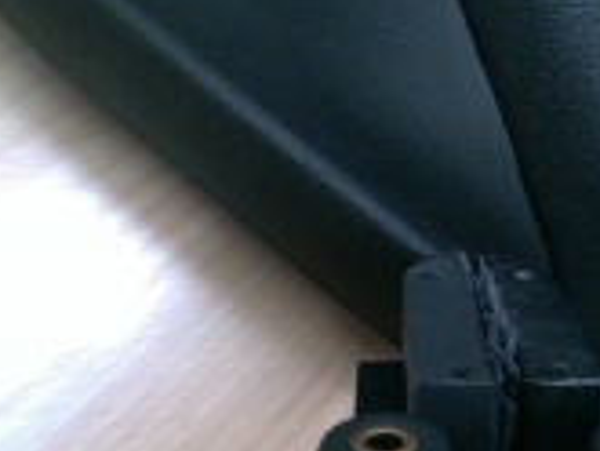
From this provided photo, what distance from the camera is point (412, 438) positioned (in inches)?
2.87

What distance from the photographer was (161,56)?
0.410 ft

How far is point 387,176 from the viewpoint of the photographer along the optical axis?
0.117 metres

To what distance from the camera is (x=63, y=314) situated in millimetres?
118

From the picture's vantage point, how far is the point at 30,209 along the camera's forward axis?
0.123 m

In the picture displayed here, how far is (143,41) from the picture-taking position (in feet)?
0.411

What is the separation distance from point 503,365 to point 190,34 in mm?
75

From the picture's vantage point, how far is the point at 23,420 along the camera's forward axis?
0.365 ft

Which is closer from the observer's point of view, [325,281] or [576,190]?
[576,190]

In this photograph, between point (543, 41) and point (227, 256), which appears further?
point (227, 256)

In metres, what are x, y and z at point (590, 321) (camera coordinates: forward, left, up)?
(0.092, -0.035, -0.012)

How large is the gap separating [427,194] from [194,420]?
4.8 centimetres

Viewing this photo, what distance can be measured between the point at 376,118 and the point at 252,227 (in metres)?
0.027

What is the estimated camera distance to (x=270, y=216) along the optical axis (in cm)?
12.8

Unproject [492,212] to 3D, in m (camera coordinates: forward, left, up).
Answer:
(0.119, -0.030, 0.002)

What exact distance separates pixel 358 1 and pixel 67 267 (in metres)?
0.067

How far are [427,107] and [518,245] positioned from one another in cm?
3.1

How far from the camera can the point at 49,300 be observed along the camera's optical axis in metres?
0.119

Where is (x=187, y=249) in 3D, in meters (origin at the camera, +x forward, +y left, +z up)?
(0.127, 0.017, -0.004)

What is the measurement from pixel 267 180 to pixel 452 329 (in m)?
0.049

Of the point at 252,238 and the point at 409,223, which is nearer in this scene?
the point at 409,223
